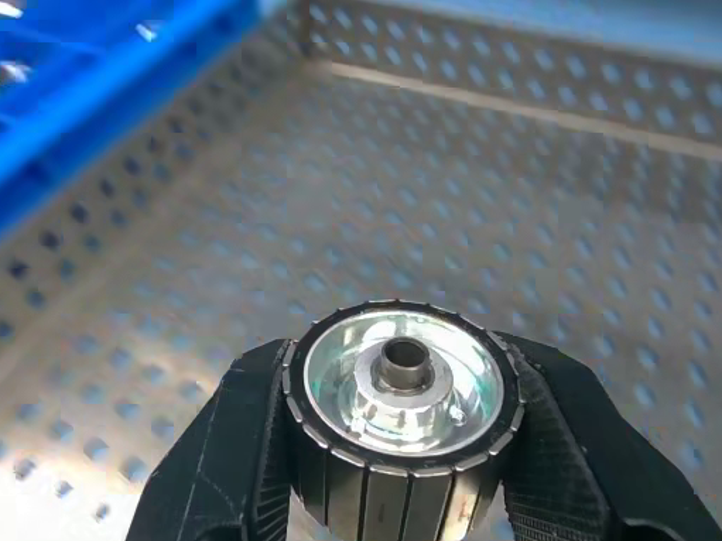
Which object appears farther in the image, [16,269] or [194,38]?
[194,38]

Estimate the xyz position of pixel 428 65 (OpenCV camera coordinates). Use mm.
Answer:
(37, -113, 316)

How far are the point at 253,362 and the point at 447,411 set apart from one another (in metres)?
0.03

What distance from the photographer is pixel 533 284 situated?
23.3 centimetres

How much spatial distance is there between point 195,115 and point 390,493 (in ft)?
0.77

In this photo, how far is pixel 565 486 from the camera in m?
0.07

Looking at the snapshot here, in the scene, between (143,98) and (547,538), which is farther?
(143,98)

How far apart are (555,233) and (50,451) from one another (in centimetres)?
21.8

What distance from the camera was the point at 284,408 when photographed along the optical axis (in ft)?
0.26

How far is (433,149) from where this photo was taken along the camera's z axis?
0.949 feet

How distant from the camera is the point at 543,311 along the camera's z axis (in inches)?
8.81

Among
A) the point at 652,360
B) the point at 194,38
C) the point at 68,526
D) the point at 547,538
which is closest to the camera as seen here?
the point at 547,538

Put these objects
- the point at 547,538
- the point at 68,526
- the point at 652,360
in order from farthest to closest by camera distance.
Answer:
the point at 652,360, the point at 68,526, the point at 547,538

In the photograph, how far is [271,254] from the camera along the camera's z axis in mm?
241

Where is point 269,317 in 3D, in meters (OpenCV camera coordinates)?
(-0.036, 0.019, 0.219)

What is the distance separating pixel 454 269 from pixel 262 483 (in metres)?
0.19

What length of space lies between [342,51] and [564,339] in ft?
0.69

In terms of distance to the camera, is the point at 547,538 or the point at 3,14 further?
the point at 3,14

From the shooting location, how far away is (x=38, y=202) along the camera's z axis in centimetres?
20.1

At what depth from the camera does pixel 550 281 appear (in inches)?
9.21

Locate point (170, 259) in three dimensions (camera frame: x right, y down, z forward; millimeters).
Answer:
(-83, -5, 238)

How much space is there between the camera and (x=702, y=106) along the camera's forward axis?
28.1cm

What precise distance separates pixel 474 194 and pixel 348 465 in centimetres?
21.4
